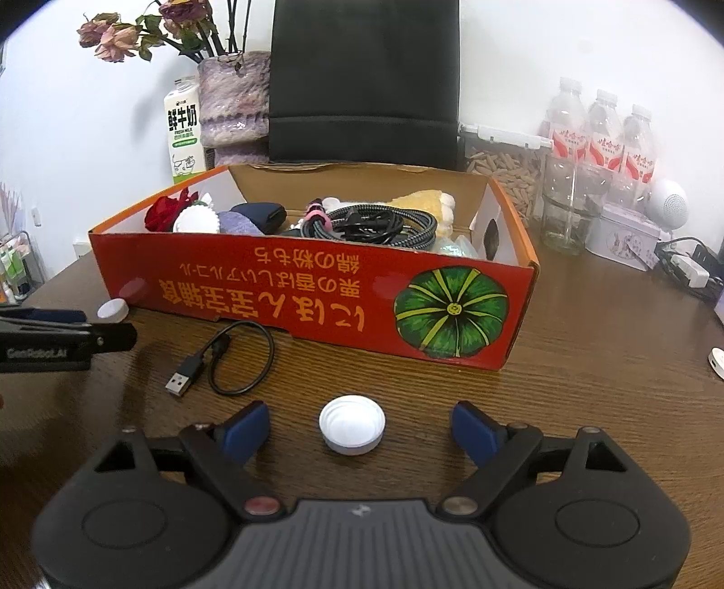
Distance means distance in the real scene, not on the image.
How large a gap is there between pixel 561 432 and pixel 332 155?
1.321 ft

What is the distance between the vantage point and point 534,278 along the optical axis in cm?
14.7

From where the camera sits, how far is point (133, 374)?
18.1cm

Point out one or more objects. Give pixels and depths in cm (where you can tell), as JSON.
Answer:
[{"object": "orange cardboard box", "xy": [317, 290], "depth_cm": 18.0}, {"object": "grey-white bottle cap", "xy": [112, 311], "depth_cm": 22.0}, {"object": "short black USB cable", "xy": [220, 346]}, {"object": "white lid", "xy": [352, 424], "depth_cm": 14.8}]

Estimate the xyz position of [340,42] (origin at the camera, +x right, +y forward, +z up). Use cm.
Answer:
(-2.8, 30.7, 35.4)

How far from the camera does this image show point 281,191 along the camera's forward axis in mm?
383

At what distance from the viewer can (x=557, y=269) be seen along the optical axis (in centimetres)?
30.3

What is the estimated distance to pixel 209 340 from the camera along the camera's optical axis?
196 mm

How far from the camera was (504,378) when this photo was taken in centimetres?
18.4

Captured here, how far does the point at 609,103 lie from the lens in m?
0.30

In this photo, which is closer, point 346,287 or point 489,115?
point 346,287

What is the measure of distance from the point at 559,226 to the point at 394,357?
0.29 metres

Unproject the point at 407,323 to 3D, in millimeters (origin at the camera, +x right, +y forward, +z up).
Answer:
(24, 179, 2)

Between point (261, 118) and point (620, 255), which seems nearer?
point (620, 255)

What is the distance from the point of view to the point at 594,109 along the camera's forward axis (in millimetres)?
316

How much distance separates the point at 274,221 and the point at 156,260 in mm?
157

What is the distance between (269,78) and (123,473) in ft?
1.69
